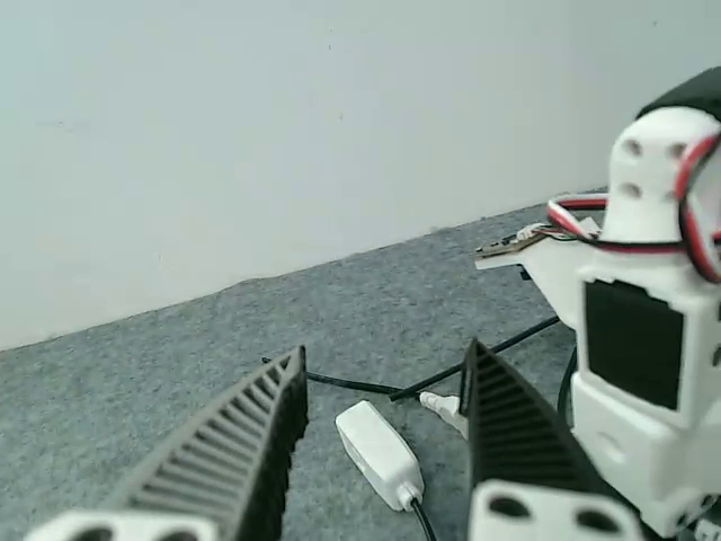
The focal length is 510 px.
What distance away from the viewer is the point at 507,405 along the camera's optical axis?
0.100 metres

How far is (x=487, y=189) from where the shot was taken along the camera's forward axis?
1.526ft

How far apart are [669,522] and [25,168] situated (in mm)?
484

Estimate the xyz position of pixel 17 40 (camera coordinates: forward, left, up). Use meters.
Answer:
(0.380, 0.256, 0.174)

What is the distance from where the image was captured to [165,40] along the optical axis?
389 millimetres

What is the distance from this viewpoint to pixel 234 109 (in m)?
0.416

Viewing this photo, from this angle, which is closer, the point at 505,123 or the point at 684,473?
the point at 684,473

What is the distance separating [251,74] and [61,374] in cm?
29.4

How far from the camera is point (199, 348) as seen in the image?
16.00 inches

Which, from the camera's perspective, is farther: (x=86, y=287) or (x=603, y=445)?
(x=86, y=287)

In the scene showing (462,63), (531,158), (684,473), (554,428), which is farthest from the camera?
(531,158)

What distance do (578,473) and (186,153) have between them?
411 millimetres

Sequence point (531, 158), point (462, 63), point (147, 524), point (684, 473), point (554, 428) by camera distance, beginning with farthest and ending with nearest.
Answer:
point (531, 158)
point (462, 63)
point (684, 473)
point (554, 428)
point (147, 524)

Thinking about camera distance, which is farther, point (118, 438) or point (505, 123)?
point (505, 123)

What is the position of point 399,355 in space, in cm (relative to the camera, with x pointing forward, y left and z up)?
(33.8, -2.8, -5.6)

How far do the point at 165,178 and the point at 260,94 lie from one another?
11.0 centimetres

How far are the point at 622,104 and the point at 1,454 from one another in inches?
22.13

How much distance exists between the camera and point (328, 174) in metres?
0.446

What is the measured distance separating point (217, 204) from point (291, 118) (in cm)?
10.0

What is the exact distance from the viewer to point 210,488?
0.081 meters

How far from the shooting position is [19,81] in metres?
0.392

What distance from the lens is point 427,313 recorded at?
370 mm

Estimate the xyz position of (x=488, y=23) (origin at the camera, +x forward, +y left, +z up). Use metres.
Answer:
(0.406, -0.104, 0.198)
